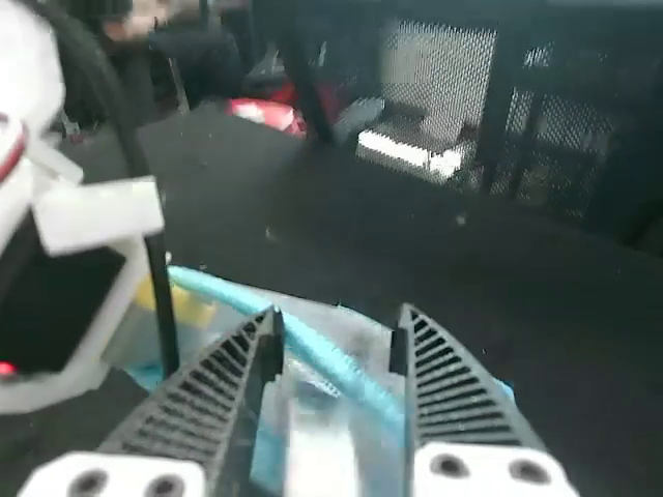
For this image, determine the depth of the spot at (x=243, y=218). Approximately 42.6 centimeters.
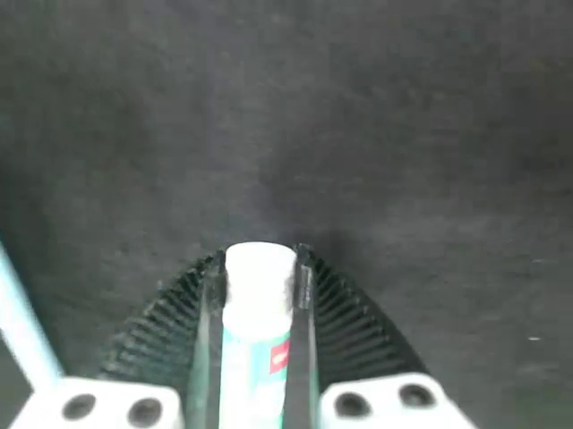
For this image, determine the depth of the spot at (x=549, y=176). Approximately 12.7 centimeters.
